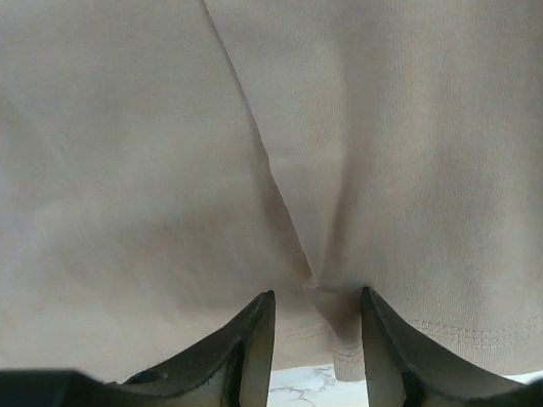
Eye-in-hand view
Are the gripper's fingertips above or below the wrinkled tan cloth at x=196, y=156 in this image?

below

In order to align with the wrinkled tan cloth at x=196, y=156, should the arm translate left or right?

left

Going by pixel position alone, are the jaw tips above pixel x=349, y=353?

yes

